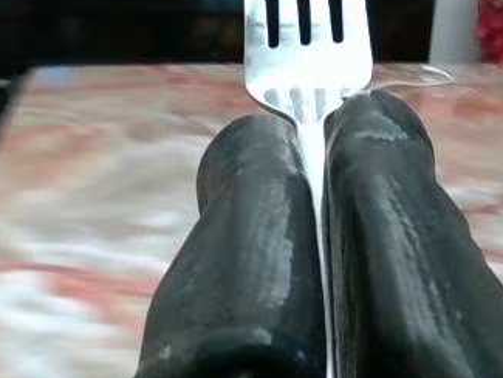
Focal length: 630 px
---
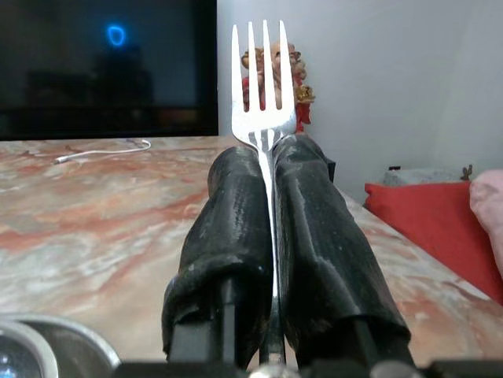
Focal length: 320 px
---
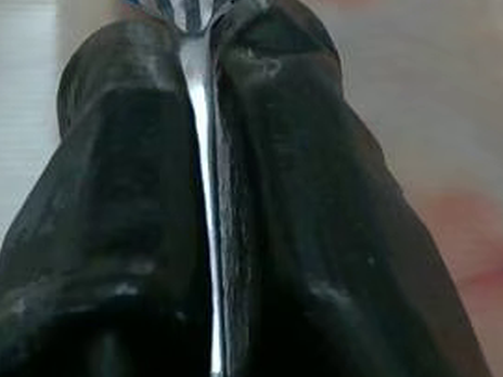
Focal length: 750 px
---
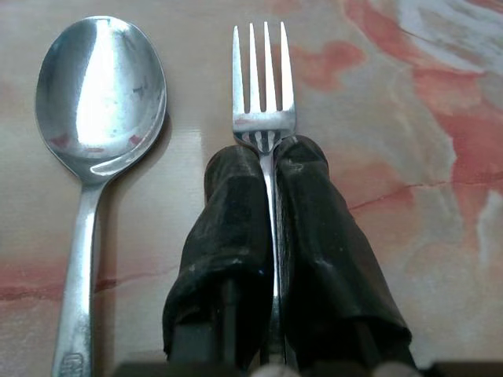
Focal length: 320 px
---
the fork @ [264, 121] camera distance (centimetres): 12.0
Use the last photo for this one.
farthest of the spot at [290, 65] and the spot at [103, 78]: spot at [290, 65]
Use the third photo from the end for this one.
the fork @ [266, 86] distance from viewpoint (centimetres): 12.3
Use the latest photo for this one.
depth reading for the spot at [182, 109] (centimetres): 11.3
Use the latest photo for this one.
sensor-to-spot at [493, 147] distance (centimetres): 12.6
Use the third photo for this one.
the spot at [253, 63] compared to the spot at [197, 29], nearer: spot at [253, 63]
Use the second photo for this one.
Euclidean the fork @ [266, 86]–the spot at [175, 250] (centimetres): 26.4
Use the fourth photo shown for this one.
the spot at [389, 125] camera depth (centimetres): 12.6
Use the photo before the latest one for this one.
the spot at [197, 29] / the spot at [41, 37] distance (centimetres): 2.5
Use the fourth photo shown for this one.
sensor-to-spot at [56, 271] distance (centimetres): 8.2
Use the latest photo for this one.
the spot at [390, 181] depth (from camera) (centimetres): 11.3
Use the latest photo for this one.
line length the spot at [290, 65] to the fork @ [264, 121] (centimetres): 3.1
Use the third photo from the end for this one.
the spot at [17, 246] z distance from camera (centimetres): 34.2
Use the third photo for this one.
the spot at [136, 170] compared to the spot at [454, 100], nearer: spot at [136, 170]
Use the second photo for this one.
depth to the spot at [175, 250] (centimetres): 34.7
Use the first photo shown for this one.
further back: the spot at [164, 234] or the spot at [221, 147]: spot at [164, 234]
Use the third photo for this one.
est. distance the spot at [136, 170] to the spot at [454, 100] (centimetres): 7.1
